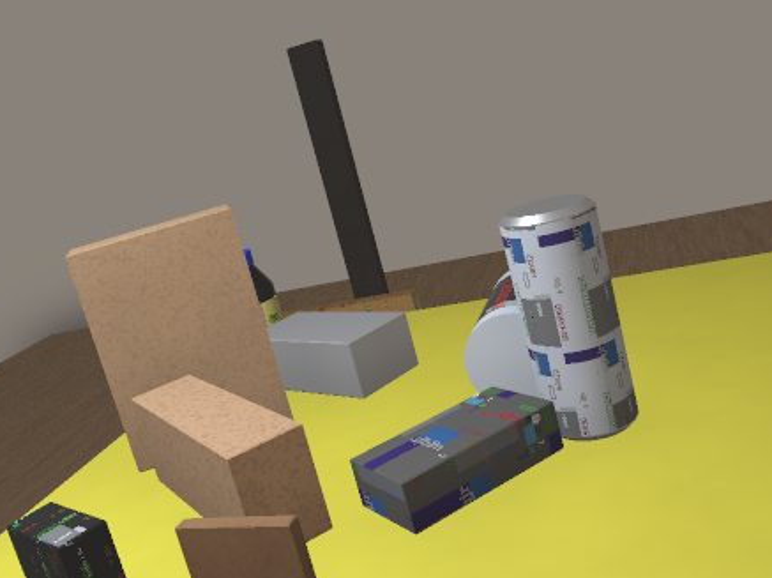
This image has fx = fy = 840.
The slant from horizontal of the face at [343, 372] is 90°.
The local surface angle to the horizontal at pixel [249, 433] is 0°.
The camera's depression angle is 13°.
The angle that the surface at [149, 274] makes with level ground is 90°.
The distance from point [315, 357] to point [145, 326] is 14 cm.
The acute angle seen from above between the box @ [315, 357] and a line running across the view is 42°.
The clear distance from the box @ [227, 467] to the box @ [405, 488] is 2 cm.
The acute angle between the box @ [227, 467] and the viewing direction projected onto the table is 31°.
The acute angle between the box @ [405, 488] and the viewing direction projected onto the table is 59°.
